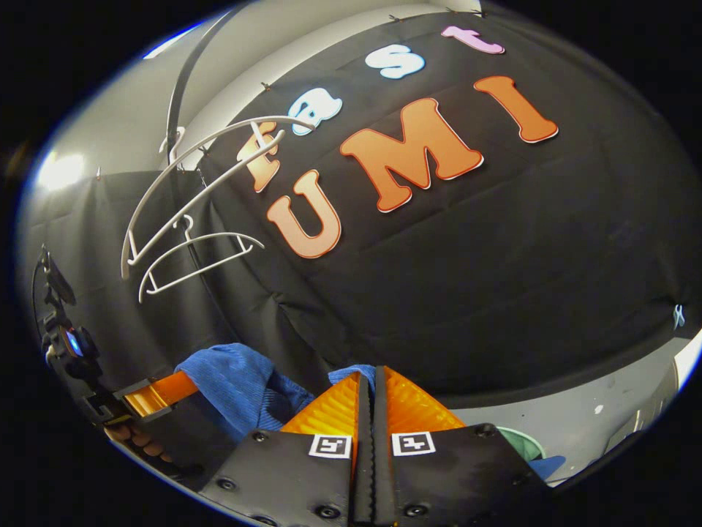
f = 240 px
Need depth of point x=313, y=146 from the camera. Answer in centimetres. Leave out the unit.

76.7

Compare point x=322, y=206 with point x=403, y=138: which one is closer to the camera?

point x=403, y=138

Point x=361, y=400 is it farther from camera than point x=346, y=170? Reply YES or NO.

NO

